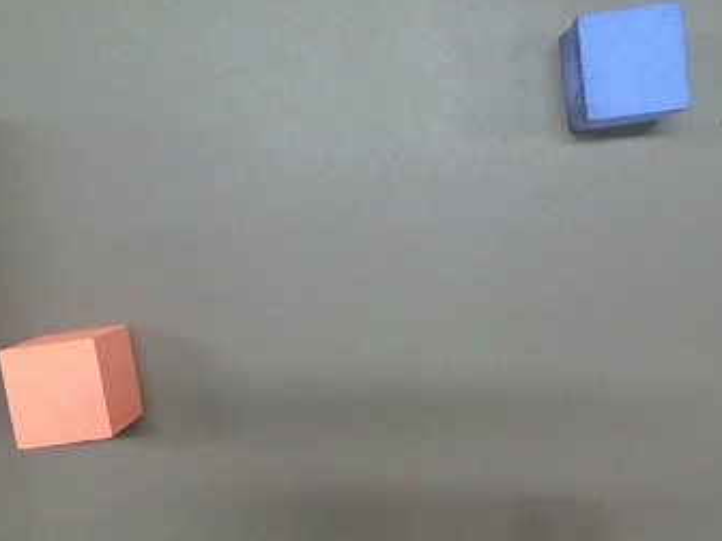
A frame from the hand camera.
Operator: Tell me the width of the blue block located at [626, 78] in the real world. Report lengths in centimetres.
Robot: 6.8
